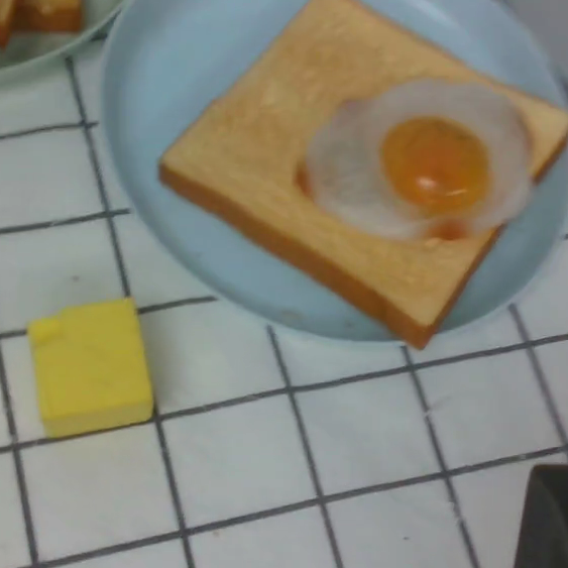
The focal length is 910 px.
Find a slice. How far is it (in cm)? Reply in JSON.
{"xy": [341, 54], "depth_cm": 36.1}
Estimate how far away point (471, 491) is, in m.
0.324
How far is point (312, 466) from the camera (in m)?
0.319
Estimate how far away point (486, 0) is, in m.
0.385
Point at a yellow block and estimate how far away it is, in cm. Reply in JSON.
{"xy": [86, 342], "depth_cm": 28.8}
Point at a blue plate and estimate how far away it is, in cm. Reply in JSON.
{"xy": [207, 14], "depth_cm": 38.3}
